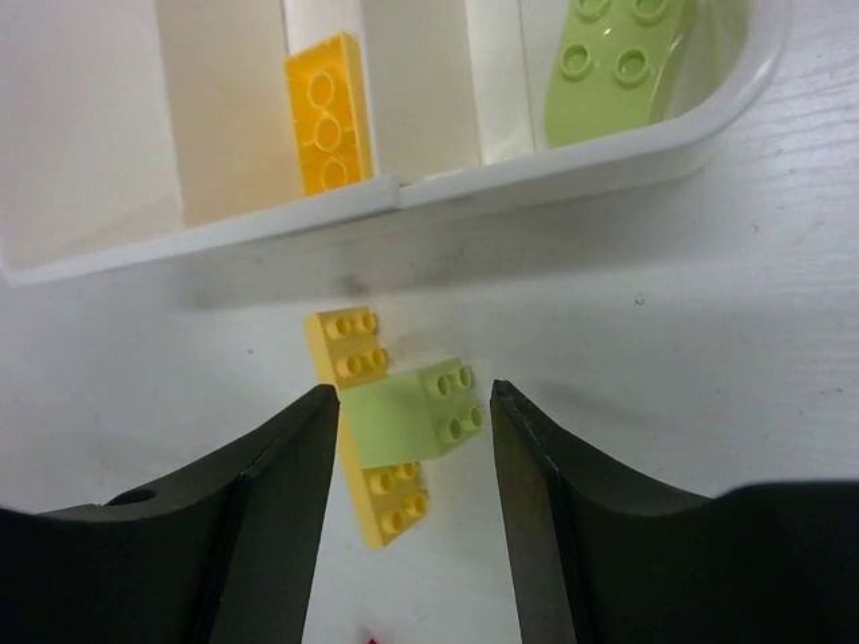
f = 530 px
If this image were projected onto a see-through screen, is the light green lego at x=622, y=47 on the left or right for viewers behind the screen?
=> left
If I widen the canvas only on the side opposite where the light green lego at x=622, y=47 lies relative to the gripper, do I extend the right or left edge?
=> left
